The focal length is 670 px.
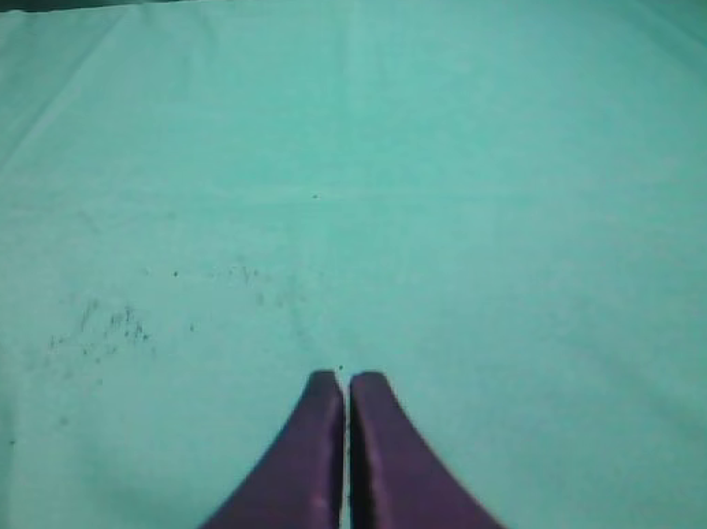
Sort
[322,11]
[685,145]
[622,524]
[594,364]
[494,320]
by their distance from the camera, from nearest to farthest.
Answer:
[622,524] < [594,364] < [494,320] < [685,145] < [322,11]

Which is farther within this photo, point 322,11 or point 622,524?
point 322,11

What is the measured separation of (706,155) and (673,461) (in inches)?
8.18

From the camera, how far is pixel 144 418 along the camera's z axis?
0.294 m

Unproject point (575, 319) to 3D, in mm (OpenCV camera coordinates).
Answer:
(100, 25, 309)

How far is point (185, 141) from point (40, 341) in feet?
0.595

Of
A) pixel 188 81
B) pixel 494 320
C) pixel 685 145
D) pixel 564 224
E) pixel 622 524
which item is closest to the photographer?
pixel 622 524

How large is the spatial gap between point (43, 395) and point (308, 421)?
0.254 m

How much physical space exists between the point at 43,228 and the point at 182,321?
133 millimetres

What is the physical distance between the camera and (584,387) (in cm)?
28.2

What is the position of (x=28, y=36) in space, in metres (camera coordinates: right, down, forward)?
(-0.316, -0.222, 0.640)

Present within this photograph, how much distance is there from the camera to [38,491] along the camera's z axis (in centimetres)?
27.3

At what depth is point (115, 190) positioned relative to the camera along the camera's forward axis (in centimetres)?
42.7

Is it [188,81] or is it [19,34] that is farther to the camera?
[19,34]

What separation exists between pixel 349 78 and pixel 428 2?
14.8 cm

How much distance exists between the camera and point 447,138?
1.410ft

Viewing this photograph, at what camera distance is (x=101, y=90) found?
534 mm

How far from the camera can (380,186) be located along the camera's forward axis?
0.399 m

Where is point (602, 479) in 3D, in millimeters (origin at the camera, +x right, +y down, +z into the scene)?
(91, 78, 253)

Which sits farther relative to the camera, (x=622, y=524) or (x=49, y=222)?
(x=49, y=222)

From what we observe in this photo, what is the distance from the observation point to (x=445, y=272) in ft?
1.115

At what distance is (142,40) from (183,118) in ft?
0.546

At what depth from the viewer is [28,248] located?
0.391 m
